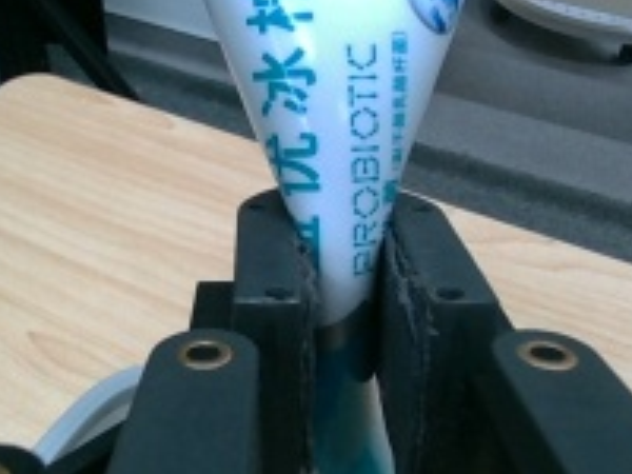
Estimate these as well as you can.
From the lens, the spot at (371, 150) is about 8.5 cm away.
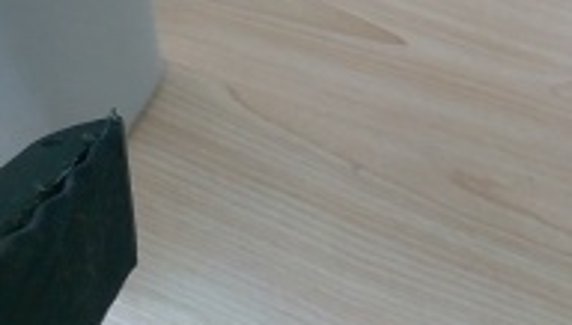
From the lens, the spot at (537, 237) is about 22.3 cm away.
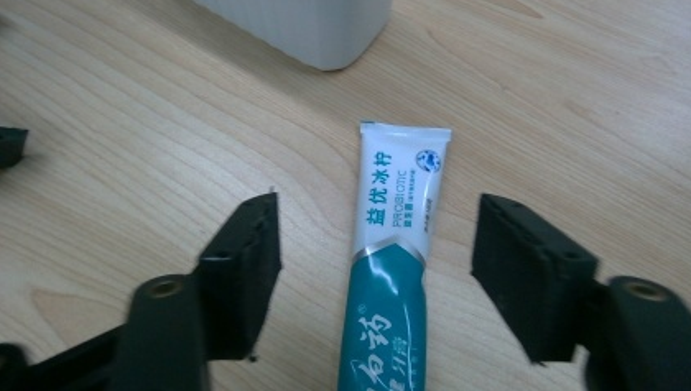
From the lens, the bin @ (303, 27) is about 17.2 cm away.
